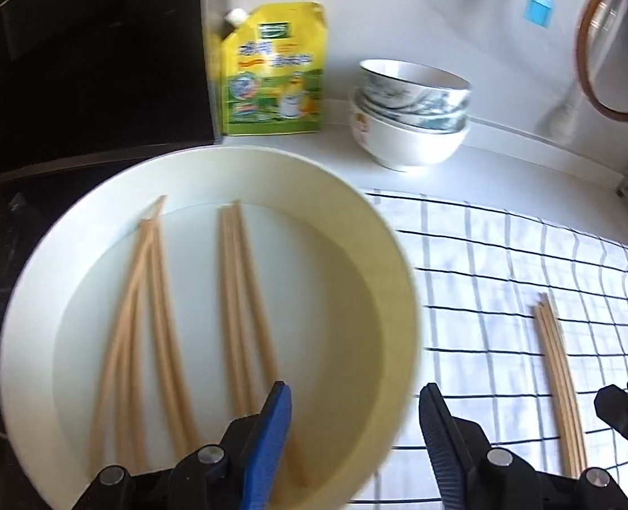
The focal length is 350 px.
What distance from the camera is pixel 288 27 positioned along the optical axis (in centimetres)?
35.2

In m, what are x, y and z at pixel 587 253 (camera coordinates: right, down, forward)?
(0.314, -0.013, 0.307)

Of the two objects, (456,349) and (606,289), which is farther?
(606,289)

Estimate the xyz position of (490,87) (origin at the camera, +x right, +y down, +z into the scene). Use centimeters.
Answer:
(22.8, -23.8, 38.4)

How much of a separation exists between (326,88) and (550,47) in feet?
1.011

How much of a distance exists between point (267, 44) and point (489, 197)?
32.9 centimetres

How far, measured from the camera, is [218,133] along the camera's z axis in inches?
15.93

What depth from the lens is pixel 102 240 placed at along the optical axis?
10.47 inches

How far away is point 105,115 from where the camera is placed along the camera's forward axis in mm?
362

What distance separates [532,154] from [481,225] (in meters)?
0.236

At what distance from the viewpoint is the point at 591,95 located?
28.1 centimetres

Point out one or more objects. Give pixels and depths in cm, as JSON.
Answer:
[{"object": "checked cloth", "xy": [496, 276], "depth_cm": 29.9}, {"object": "yellow seasoning pouch", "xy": [275, 74], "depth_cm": 38.4}, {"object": "white round dish", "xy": [395, 287], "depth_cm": 21.6}]

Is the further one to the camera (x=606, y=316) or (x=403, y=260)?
(x=606, y=316)

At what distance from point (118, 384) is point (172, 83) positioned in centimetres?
31.6

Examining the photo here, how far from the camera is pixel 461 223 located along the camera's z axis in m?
0.323

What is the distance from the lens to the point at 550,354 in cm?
24.4

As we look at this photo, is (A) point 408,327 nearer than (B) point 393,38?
Yes

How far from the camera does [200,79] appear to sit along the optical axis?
1.105 ft
